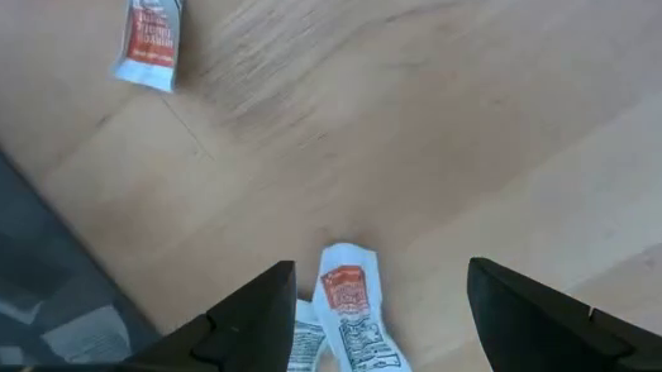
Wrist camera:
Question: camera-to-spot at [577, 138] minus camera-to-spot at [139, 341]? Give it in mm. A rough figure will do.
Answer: -35 mm

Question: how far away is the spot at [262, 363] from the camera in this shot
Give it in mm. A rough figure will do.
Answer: 76 mm

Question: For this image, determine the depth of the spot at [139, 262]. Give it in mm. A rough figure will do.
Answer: 154 mm

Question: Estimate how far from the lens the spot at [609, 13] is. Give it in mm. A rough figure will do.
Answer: 112 mm

